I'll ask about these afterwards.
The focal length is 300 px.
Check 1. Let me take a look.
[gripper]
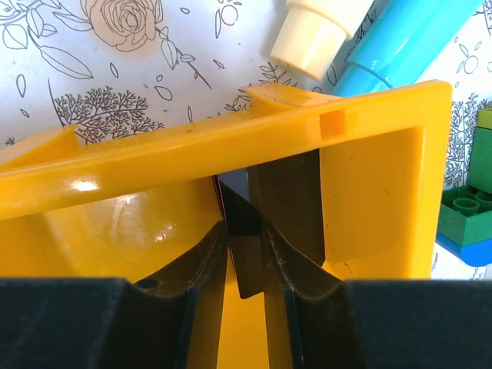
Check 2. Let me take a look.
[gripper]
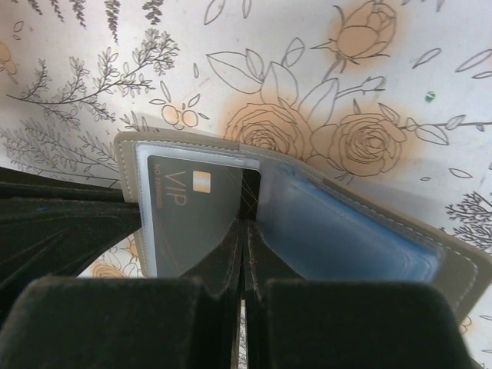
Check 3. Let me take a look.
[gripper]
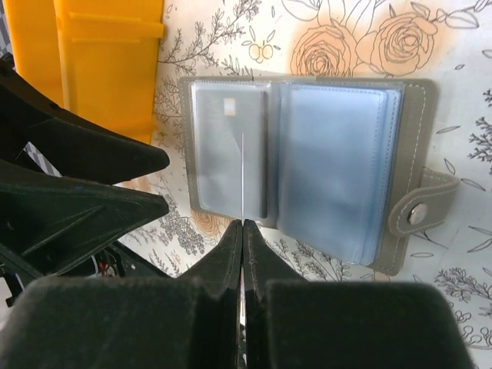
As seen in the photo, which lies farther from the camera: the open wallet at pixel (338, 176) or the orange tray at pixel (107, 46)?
the orange tray
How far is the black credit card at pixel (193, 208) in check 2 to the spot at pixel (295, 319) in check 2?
~123 millimeters
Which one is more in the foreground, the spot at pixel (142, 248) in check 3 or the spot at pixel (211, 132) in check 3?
the spot at pixel (211, 132) in check 3
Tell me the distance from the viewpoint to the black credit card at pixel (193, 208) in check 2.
~150 millimeters
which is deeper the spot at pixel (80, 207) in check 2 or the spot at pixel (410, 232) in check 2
the spot at pixel (80, 207) in check 2
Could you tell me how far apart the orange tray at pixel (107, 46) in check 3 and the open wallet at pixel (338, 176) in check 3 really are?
~185 millimeters
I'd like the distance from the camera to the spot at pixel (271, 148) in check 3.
~191 millimeters
